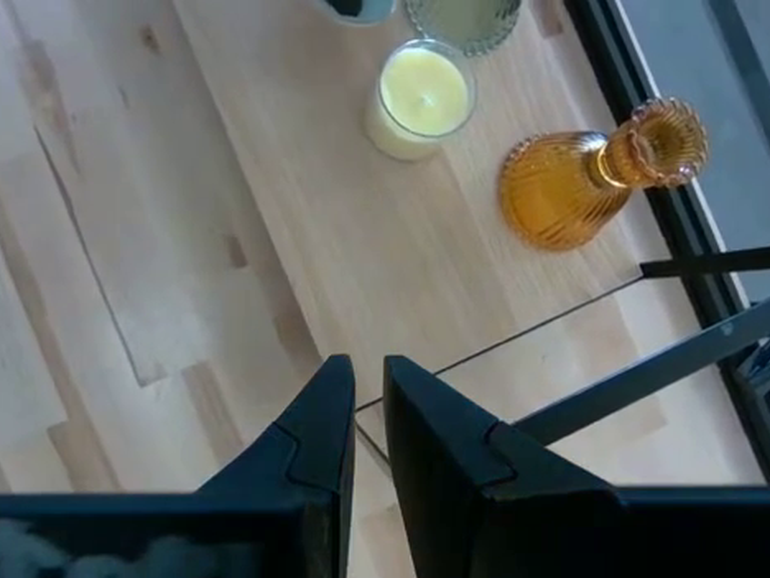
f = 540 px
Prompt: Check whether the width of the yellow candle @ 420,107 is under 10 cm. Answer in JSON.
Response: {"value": true}

